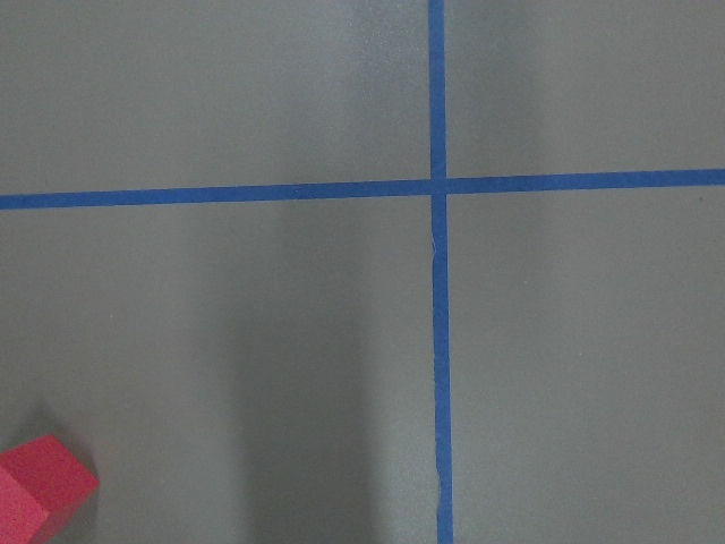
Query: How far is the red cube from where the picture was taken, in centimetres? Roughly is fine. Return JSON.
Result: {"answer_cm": 32}
